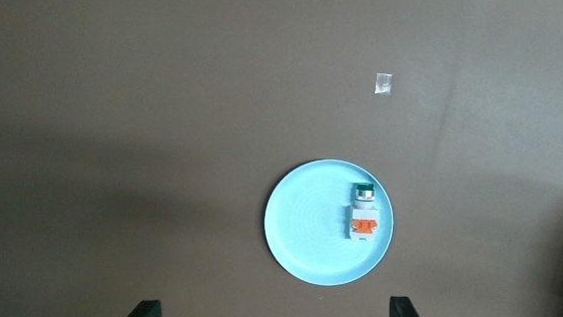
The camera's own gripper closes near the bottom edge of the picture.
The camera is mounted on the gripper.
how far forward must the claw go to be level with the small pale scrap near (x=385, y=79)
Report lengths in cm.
approx. 40.1 centimetres
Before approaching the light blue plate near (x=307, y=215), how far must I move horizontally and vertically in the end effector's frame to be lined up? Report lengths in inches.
right 0.6 inches and down 2.1 inches
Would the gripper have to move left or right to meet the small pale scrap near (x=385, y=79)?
right
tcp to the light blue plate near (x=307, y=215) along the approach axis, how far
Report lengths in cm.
approx. 40.1 centimetres
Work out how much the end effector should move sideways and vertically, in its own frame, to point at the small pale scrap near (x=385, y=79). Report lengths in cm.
right 12.6 centimetres and up 14.1 centimetres
